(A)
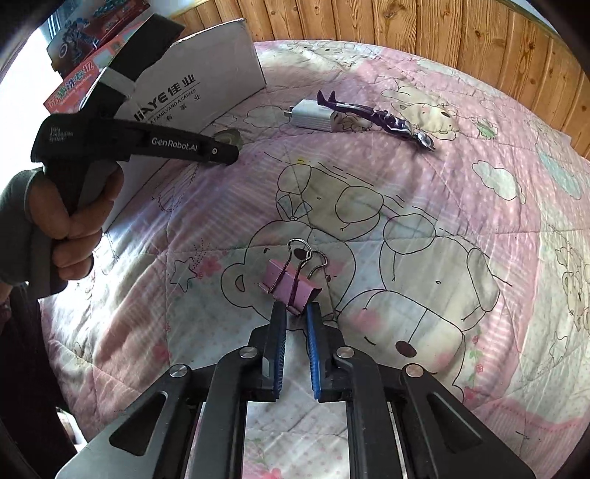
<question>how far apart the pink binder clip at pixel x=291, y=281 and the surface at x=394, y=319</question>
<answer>roughly 6.3 cm</answer>
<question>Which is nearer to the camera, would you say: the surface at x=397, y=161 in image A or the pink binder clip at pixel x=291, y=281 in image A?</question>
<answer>the pink binder clip at pixel x=291, y=281 in image A</answer>
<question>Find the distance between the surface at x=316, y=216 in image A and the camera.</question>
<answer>roughly 15.6 cm</answer>
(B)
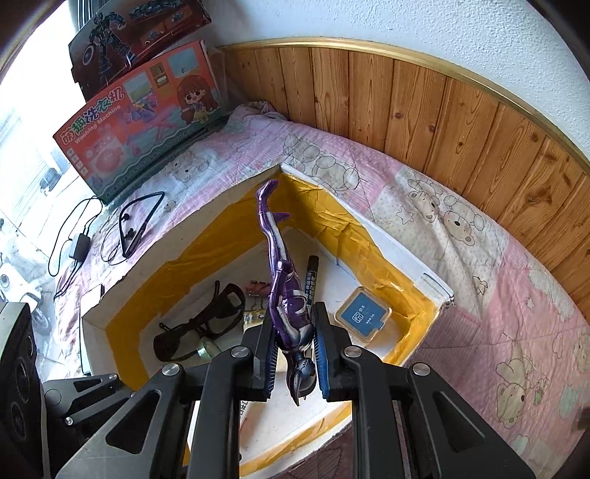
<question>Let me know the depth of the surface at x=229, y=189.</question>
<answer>roughly 22.8 cm</answer>
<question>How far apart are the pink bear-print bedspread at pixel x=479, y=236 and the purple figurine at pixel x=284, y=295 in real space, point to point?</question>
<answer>roughly 37.1 cm</answer>
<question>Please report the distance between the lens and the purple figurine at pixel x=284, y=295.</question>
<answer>roughly 10.6 cm</answer>
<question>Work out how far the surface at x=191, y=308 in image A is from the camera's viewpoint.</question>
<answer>roughly 14.3 cm</answer>
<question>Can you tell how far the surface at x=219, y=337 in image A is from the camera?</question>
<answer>roughly 13.1 cm</answer>
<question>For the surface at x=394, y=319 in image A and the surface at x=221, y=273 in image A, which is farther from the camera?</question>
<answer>the surface at x=221, y=273 in image A</answer>
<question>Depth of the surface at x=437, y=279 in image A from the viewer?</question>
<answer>roughly 12.1 cm</answer>
